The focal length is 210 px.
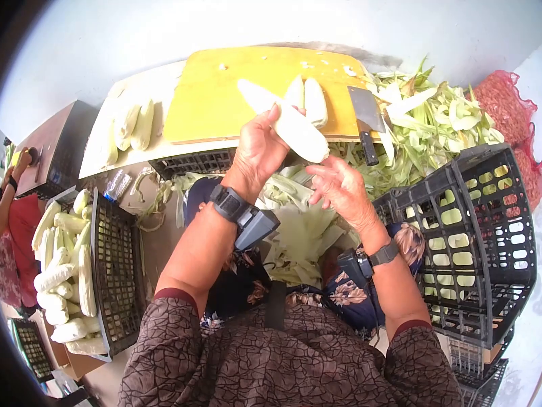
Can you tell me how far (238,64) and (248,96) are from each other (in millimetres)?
321

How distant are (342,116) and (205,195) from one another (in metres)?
0.395

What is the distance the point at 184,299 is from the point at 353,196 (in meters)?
0.269

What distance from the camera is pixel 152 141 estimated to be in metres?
0.457

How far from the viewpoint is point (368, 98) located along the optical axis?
52.0cm

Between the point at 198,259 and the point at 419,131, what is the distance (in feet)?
1.876

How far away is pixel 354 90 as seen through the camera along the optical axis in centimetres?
52.6

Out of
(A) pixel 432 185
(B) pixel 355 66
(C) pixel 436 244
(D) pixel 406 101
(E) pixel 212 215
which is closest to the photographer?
(E) pixel 212 215

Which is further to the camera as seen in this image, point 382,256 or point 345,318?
point 345,318

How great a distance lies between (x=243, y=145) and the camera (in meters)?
0.270

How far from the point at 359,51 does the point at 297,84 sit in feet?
1.275

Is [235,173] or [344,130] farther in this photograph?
[344,130]

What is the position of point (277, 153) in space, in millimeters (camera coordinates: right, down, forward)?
(8, -73, 299)

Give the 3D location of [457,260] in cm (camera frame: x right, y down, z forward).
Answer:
(53.6, 17.0, 40.6)

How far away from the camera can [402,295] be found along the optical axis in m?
0.269

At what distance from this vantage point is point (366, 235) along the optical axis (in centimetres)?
29.2

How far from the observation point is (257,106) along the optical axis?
308 mm

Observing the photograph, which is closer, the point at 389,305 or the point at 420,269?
the point at 389,305

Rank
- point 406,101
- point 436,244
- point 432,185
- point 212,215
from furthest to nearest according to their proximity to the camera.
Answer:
point 406,101 > point 436,244 > point 432,185 > point 212,215

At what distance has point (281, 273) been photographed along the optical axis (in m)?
0.627

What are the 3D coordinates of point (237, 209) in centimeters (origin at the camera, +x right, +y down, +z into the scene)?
(-4.3, 0.7, 26.9)

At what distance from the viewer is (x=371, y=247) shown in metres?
0.291

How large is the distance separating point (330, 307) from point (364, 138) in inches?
15.32
